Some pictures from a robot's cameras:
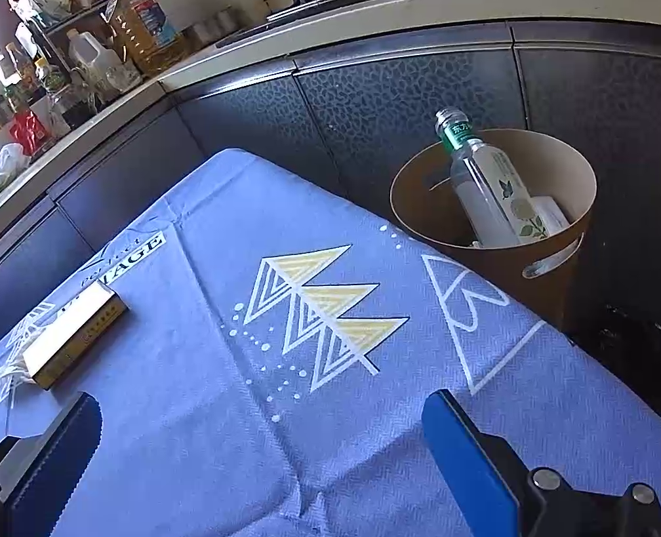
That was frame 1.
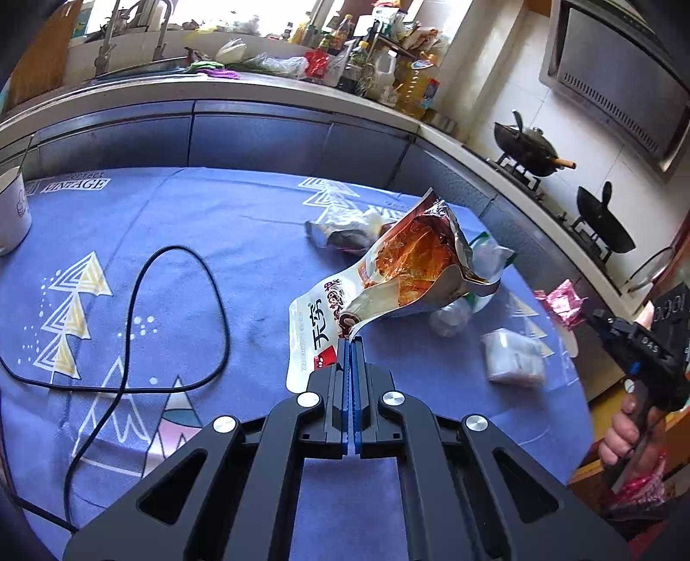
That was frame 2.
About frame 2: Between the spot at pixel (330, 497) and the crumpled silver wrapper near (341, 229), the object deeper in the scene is the crumpled silver wrapper near (341, 229).
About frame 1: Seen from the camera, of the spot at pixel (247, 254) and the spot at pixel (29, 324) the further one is the spot at pixel (29, 324).
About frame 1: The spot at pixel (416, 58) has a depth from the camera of 49.9 cm.
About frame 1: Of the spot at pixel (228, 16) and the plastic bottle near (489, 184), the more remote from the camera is the spot at pixel (228, 16).
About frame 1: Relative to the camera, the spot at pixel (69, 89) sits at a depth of 91.0 cm.
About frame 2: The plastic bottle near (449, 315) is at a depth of 26.1 cm.
